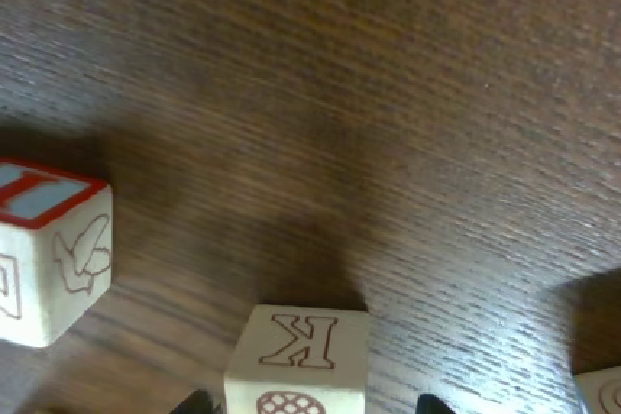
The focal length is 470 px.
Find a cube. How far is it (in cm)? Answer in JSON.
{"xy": [7, 225], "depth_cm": 9.1}
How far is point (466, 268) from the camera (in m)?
0.114
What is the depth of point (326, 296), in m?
0.123
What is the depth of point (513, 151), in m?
0.101
